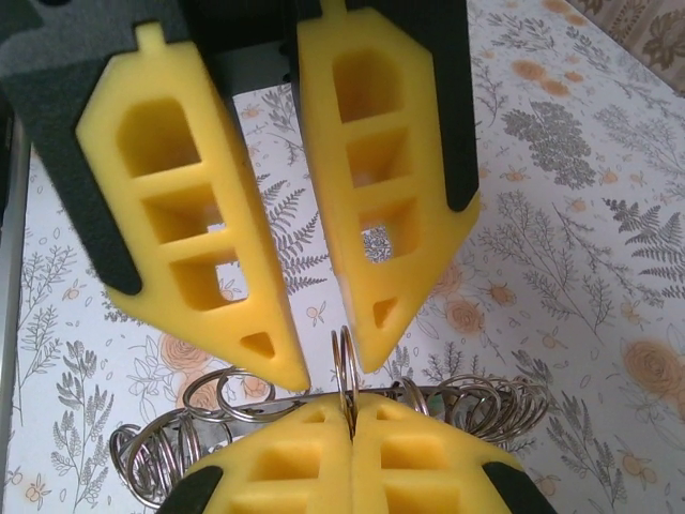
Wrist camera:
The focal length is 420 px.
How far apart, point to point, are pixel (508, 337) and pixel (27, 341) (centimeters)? Best guess: 34.7 cm.
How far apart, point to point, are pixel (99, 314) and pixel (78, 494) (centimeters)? Best guess: 11.8 cm.
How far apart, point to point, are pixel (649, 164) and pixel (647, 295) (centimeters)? Best guess: 16.6 cm.
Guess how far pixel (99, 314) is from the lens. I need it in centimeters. It's roughly 30.5 cm from the lens.
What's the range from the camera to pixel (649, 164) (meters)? I'd estimate 0.424 m.
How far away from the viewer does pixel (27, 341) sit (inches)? Pixel (27, 341) sits about 11.5 in away.
